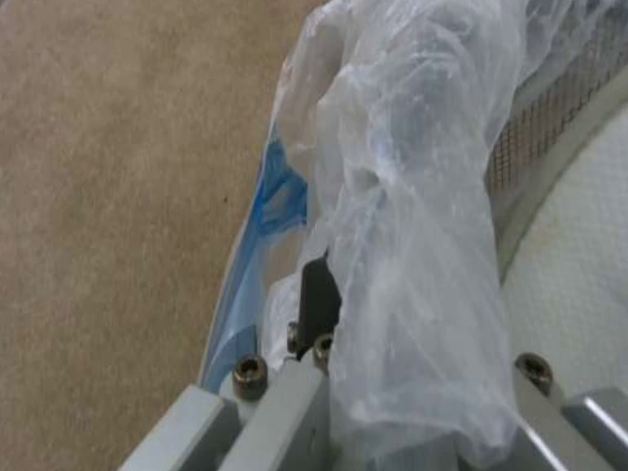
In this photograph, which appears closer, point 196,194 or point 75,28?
point 196,194

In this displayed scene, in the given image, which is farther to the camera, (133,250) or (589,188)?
(133,250)

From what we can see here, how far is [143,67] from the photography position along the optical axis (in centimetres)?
61.9

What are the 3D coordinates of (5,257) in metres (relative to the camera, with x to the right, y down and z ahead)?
(-0.357, 0.019, 0.469)

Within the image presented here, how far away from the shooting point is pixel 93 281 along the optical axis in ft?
1.53

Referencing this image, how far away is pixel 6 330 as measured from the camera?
43.5 cm

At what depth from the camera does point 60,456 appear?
38.9 cm

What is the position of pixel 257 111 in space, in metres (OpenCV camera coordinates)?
(-0.082, -0.140, 0.605)

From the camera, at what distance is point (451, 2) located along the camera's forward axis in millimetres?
107

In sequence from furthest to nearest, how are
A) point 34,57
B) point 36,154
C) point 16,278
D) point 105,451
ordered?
1. point 34,57
2. point 36,154
3. point 16,278
4. point 105,451

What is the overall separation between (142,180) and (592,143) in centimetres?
50.8

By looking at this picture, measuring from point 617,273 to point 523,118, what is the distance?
0.185ft

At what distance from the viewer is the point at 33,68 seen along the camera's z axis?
0.60 metres

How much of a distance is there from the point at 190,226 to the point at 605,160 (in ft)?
1.49

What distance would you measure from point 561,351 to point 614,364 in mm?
17

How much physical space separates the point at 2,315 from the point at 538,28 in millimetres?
530

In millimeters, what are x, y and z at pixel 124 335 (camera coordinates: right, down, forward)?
(-209, 83, 445)

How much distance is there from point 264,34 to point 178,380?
1.471ft

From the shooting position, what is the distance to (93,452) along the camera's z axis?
0.39 meters

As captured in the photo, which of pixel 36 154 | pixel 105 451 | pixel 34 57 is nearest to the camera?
pixel 105 451

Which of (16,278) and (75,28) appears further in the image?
(75,28)

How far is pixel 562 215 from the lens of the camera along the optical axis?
15.2 cm

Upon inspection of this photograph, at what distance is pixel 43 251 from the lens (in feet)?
1.56
